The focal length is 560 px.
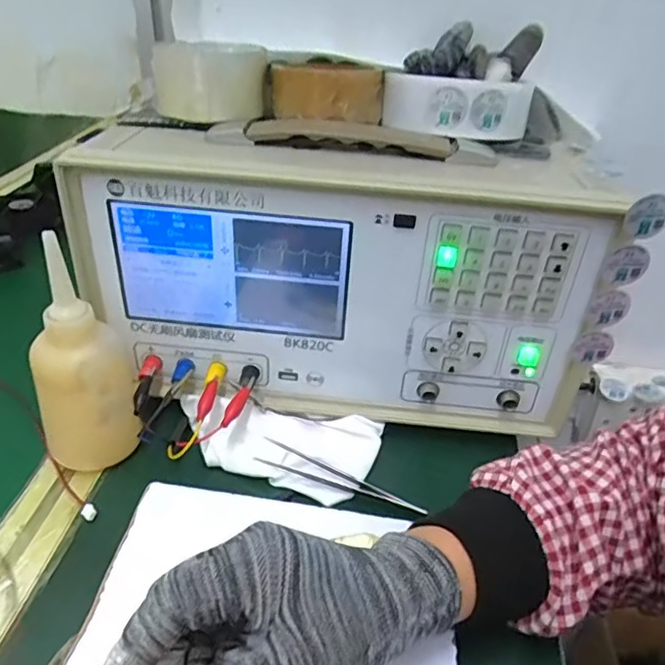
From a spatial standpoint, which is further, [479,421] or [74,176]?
[479,421]

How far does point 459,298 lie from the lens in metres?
0.371

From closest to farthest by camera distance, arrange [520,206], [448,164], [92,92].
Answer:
[520,206] < [448,164] < [92,92]

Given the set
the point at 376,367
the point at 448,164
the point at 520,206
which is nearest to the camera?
the point at 520,206

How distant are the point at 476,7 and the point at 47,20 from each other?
0.358 metres

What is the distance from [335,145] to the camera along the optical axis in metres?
0.376

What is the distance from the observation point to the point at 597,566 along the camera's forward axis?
297mm

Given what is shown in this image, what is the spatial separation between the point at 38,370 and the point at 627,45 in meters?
0.501

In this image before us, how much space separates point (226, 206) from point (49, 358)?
14.5 centimetres

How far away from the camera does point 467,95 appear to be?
0.379 metres

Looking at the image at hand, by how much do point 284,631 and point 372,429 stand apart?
0.202 metres

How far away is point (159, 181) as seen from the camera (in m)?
0.349

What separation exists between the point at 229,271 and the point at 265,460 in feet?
0.438

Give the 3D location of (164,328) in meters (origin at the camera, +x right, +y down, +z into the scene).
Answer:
(-0.123, -0.003, 0.412)

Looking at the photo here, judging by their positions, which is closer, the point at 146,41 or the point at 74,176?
the point at 74,176

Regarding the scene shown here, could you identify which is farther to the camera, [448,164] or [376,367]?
[376,367]

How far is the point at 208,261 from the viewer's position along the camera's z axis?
1.244 ft

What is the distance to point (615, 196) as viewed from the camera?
0.328 metres

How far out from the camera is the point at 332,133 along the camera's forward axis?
374mm

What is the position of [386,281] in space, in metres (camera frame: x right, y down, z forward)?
(0.036, -0.034, 0.374)

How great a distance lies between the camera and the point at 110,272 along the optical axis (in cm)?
39.0

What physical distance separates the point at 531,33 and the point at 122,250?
32.8cm

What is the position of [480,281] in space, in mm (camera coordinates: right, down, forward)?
(96, -33, 368)
